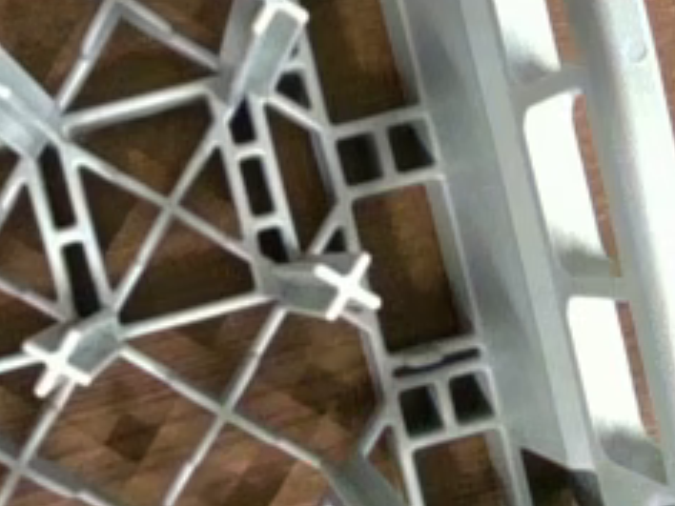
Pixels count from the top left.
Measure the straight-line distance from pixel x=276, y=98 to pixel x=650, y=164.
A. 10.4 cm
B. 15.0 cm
A. 10.4 cm

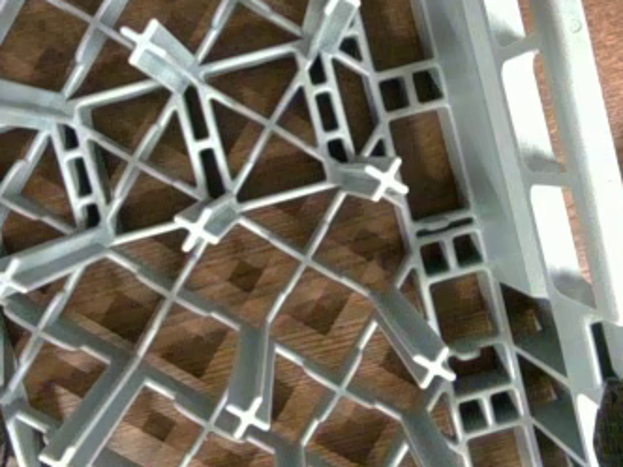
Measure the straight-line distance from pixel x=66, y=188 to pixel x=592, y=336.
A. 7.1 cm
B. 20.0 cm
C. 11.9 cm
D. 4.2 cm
B. 20.0 cm

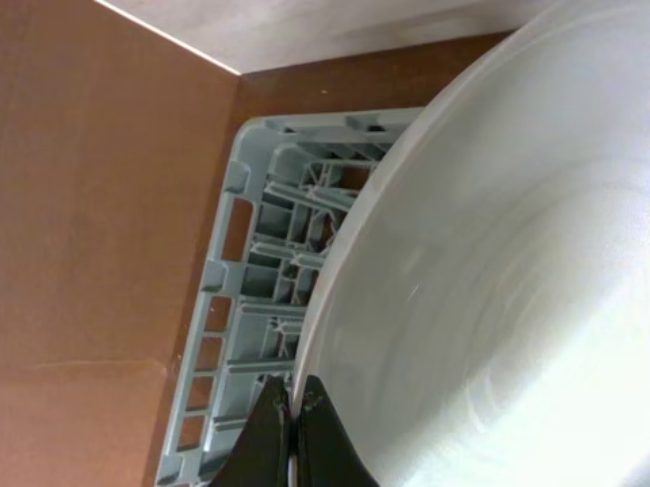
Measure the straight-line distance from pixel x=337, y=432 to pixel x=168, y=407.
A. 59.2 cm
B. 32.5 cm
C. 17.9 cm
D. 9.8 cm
A. 59.2 cm

